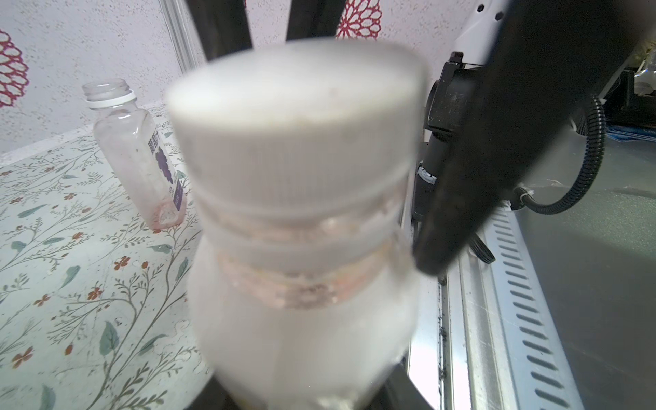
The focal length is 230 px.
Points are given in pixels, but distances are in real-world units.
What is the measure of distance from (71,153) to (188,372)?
515mm

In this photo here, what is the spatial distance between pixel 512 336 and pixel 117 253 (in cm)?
40.2

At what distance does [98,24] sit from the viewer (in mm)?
551

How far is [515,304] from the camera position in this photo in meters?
0.21

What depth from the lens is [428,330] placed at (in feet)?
0.64

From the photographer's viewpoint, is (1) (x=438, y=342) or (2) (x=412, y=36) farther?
(2) (x=412, y=36)

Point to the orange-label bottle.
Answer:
(301, 337)

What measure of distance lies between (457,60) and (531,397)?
296 millimetres

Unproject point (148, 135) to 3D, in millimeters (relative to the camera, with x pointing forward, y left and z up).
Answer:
(245, 175, 66)

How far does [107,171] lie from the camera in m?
0.40

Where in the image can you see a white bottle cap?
[295,117]

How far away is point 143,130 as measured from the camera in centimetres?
24.1

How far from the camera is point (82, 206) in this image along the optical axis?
33.1 cm

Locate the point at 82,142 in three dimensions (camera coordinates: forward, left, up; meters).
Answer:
(0.491, 0.491, 0.120)

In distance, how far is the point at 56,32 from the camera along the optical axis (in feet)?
1.61

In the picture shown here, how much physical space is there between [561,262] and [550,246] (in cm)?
2.0

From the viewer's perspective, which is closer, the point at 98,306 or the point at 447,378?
the point at 447,378

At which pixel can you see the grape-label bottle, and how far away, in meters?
(137, 160), 0.246 meters

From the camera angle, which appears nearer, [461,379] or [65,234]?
[461,379]

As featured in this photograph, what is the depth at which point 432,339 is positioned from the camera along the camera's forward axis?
0.19 m
